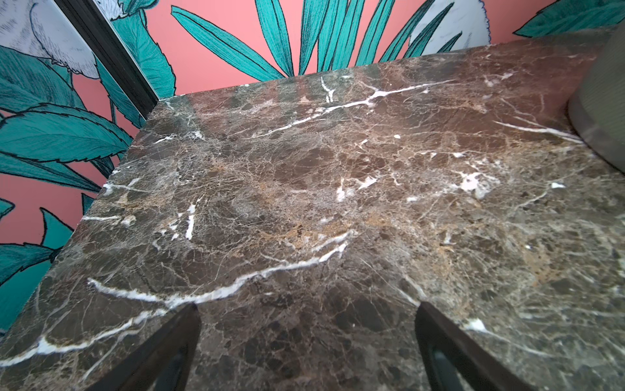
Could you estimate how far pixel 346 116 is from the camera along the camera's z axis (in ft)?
0.921

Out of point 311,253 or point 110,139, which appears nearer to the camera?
point 311,253

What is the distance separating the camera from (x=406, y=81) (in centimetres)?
31.0

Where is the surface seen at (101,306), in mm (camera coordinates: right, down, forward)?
(-165, 89, 177)

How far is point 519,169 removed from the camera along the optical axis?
7.83 inches

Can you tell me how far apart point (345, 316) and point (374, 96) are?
0.257 metres

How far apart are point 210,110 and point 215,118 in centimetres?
2.8

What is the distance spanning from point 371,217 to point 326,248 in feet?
0.154

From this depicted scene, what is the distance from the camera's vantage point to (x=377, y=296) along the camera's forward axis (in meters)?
0.154

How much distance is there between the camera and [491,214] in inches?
6.99

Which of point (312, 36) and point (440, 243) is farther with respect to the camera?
point (312, 36)

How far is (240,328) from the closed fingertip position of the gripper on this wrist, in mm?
85

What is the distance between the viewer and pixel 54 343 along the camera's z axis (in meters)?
0.165

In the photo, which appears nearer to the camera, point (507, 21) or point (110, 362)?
point (110, 362)

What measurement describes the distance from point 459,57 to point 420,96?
0.115m

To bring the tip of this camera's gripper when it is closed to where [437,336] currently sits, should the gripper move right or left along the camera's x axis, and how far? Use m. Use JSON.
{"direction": "right", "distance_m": 0.049}

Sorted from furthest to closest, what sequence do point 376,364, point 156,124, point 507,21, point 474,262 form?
point 507,21 → point 156,124 → point 474,262 → point 376,364

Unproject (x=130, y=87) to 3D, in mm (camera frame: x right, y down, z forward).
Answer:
(-304, -163, 379)

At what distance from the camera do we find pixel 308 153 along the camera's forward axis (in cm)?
25.1

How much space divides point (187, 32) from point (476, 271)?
460mm

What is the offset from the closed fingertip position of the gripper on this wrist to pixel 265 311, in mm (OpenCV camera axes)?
(-29, 32, 64)

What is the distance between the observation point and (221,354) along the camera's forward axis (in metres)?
0.146

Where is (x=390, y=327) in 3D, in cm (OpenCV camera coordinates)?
(5.5, 8.4, 14.2)

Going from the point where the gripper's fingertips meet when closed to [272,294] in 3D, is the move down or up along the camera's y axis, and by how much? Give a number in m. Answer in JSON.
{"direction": "down", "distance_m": 0.023}

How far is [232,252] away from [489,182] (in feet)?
0.772

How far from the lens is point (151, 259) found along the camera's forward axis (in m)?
0.197

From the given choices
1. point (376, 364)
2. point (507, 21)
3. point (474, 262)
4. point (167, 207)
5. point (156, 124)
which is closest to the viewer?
point (376, 364)
